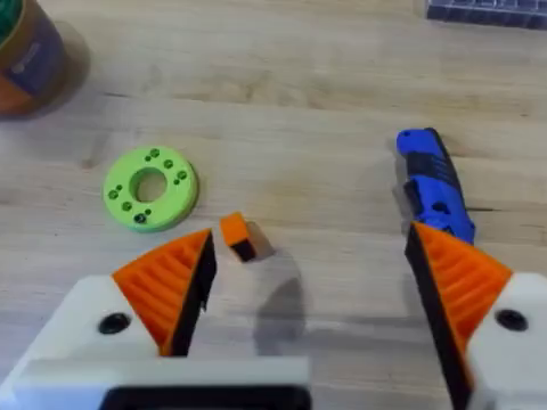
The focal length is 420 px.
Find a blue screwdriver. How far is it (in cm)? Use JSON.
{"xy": [431, 195], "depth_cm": 40.1}
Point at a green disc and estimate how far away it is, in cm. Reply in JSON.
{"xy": [150, 187], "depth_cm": 43.2}
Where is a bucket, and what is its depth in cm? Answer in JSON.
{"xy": [5, 68], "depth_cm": 38.7}
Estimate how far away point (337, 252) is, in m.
0.420
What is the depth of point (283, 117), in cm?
46.3
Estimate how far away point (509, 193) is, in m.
0.442
